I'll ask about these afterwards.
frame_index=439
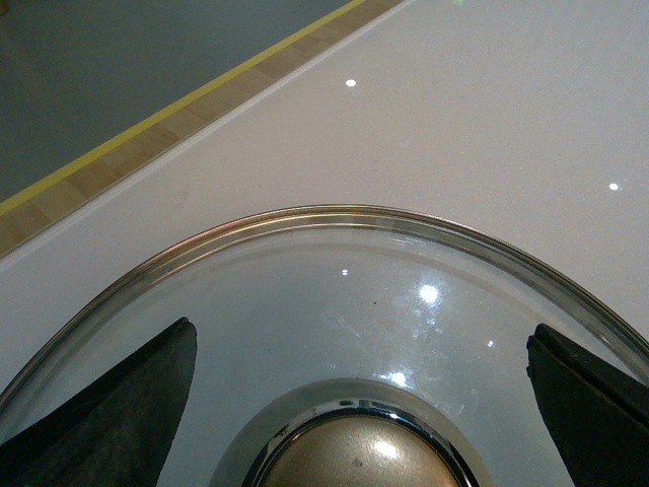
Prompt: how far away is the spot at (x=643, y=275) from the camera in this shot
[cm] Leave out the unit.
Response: 17.7

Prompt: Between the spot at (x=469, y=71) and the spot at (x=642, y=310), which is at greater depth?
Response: spot at (x=469, y=71)

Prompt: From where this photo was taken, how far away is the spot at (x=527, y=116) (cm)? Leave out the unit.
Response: 25.0

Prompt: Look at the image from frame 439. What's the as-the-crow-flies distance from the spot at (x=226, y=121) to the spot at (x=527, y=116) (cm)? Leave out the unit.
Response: 18.6

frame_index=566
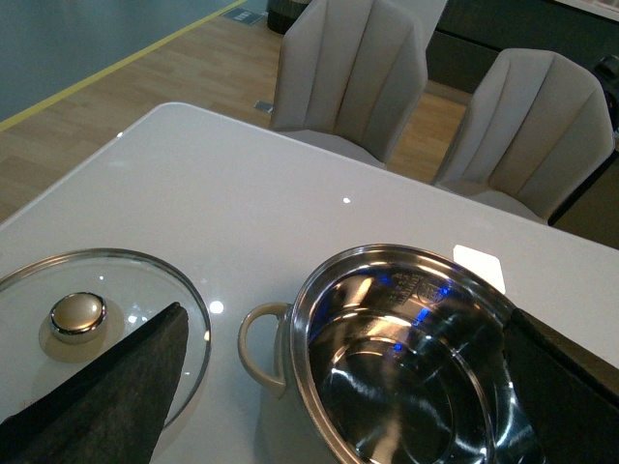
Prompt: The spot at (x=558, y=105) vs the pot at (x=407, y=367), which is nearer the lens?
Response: pot at (x=407, y=367)

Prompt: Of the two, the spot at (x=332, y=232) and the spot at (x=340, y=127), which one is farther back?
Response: spot at (x=340, y=127)

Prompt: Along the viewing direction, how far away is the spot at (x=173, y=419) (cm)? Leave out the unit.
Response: 35.5

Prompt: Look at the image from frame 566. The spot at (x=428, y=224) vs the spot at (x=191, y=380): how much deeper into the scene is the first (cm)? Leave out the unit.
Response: 30.0

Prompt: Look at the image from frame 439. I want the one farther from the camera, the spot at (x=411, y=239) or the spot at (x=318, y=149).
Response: spot at (x=318, y=149)

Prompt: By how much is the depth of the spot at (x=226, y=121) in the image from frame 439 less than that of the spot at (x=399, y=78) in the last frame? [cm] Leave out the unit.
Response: 99.6

